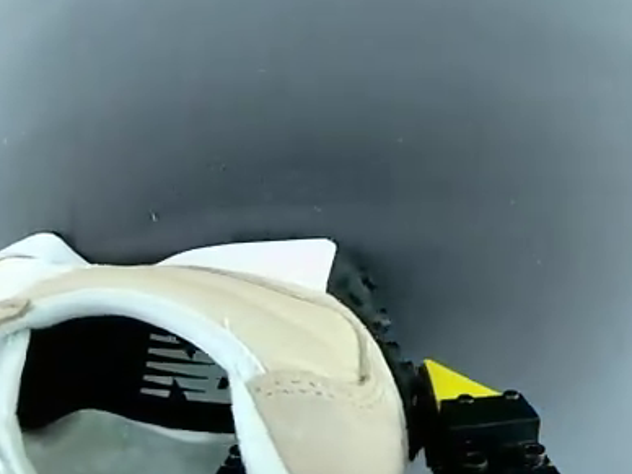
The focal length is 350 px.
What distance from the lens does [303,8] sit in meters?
0.152

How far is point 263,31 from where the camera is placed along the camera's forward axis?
15.1cm

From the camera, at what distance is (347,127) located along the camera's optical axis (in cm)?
15.2

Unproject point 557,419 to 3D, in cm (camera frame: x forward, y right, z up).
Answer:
(15.2, 14.3, -11.7)

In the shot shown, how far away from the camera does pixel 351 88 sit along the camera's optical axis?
0.152 m

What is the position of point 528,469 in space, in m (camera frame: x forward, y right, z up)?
(0.053, 0.044, -0.054)

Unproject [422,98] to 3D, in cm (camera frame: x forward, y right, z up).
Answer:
(15.2, 5.0, 6.8)

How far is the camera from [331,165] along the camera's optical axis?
152mm

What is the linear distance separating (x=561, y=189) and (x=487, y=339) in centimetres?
9.3

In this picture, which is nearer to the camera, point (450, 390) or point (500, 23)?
point (450, 390)

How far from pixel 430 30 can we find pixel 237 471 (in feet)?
0.664

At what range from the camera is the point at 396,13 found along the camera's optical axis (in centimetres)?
15.2

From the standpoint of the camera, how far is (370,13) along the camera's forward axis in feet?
0.498

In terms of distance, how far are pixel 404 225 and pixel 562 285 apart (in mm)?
100

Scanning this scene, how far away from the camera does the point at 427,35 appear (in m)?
0.152

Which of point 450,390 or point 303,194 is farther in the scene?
point 303,194

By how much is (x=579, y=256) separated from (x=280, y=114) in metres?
0.178

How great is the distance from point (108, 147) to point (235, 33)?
0.086 m

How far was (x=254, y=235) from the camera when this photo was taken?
15.1cm

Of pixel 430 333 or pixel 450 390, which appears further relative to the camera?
pixel 430 333

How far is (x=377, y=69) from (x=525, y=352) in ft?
0.550
